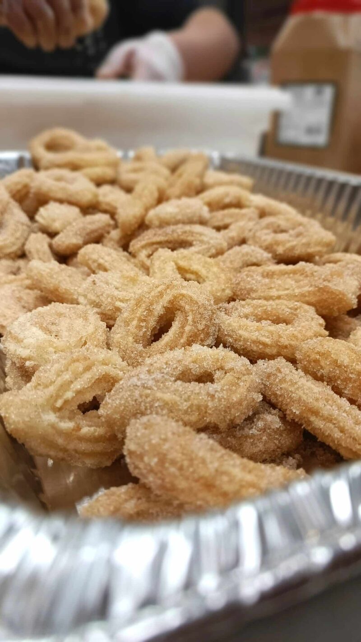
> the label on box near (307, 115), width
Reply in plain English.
Probably around 2.8 in.
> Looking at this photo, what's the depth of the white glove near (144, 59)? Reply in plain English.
About 36.2 in from the camera.
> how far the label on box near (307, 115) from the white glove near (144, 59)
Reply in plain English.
Estimated: 10.5 in.
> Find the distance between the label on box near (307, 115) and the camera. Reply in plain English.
Roughly 31.0 in.
